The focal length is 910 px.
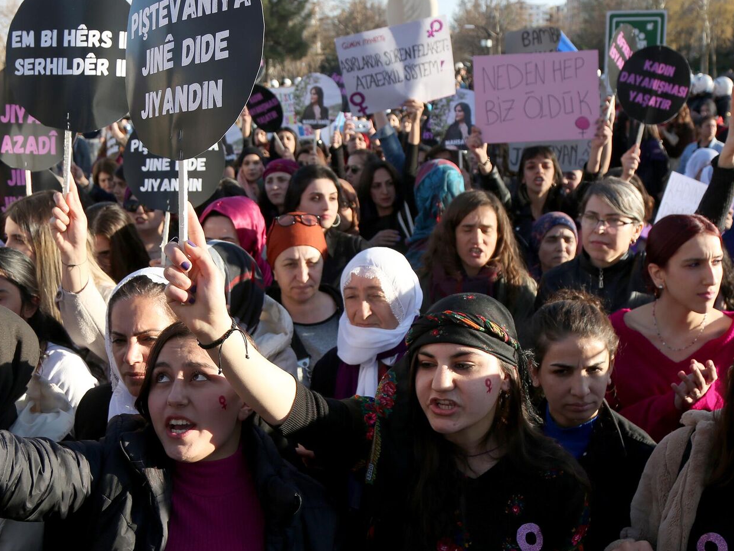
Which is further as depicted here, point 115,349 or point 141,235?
point 141,235

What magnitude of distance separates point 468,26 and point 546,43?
129 feet

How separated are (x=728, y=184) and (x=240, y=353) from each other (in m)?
3.31

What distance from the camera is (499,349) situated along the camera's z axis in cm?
235

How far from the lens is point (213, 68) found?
240 centimetres

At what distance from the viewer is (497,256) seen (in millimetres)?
4648

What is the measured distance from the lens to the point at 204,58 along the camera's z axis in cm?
242

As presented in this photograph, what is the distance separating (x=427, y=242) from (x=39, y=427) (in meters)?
2.91

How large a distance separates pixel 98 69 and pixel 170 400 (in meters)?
2.67

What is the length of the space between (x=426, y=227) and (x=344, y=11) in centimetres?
5016

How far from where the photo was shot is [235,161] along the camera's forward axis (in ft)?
37.4

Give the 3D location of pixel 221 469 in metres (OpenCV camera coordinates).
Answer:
(-0.36, 0.47, 2.20)

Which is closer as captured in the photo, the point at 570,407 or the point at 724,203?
the point at 570,407

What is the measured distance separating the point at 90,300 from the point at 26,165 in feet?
7.37

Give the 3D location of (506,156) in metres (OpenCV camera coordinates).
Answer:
(1.33, -1.14, 8.78)

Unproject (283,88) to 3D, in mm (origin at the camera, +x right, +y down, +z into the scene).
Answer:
(-1530, -3420, 16635)

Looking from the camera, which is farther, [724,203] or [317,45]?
[317,45]

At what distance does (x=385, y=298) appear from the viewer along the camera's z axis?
3.55m

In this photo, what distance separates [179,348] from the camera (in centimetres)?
223

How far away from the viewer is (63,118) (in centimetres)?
433

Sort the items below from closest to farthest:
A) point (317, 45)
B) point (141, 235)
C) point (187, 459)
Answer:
point (187, 459), point (141, 235), point (317, 45)

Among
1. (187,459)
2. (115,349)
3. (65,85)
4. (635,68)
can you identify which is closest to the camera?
(187,459)

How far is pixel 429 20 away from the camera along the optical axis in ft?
29.0
